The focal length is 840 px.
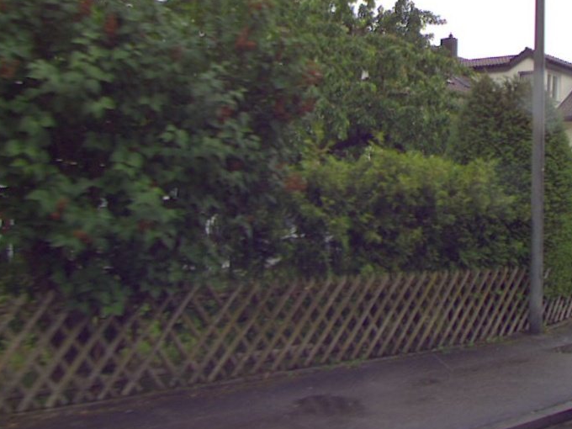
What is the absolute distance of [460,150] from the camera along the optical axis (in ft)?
35.0

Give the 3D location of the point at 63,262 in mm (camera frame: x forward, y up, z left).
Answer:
(6280, -341, 1649)

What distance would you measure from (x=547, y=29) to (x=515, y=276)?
9.14 ft

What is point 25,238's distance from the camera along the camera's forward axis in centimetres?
582

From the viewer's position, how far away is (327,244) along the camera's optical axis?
28.4 ft

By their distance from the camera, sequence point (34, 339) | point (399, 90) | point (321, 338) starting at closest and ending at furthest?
point (34, 339)
point (321, 338)
point (399, 90)

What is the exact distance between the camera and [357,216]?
8.57 m

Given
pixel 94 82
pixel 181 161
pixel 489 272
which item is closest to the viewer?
pixel 94 82

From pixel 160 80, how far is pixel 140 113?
0.87 feet

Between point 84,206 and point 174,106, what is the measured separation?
1.03 m

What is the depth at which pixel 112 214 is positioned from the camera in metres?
5.43

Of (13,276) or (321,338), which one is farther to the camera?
(321,338)

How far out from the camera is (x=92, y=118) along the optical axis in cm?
586

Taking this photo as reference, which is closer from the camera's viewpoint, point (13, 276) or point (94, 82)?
point (94, 82)

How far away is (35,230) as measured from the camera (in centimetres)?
588

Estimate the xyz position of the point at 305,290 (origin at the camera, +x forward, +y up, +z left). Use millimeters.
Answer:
(7342, -645, -174)

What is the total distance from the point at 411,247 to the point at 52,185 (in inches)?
153

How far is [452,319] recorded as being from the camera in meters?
8.94

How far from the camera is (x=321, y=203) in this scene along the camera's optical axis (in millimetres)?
8393

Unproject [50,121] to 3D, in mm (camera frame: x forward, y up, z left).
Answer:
(6156, 655, 1709)

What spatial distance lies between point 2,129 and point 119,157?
30.6 inches

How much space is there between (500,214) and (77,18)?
5357mm

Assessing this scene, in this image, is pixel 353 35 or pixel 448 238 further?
pixel 353 35
